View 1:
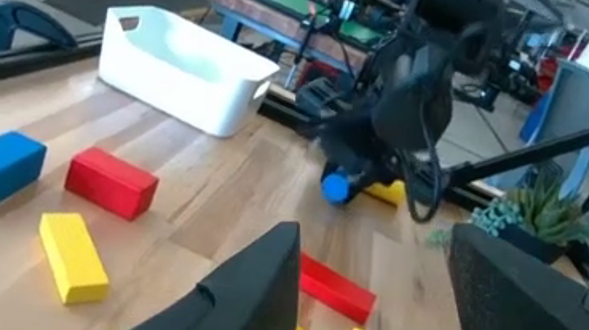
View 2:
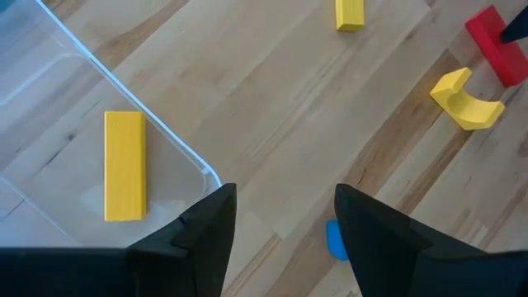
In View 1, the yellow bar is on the left.
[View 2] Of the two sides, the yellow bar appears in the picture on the left.
